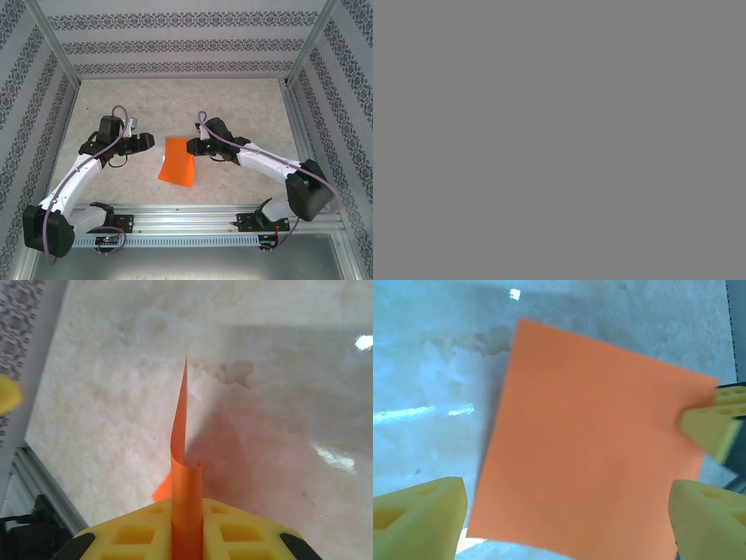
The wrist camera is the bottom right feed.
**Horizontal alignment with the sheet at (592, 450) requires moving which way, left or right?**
right

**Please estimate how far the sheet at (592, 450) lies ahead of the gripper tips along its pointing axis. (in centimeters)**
9.8 centimeters

